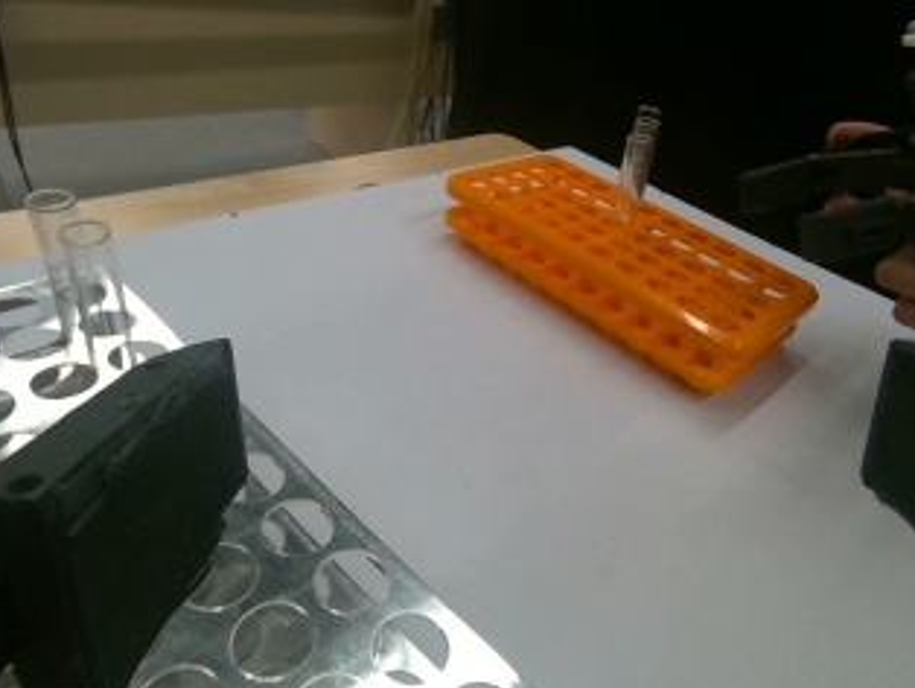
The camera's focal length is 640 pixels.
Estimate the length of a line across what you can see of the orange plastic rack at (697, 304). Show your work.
Real size ~ 24.3 cm
Opposite edges: (452, 177), (772, 346)
Size in the image = sqrt((772 - 452)**2 + (346 - 177)**2) = 362 px
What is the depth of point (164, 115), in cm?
149.0
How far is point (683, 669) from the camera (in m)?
0.239
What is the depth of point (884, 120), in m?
0.974
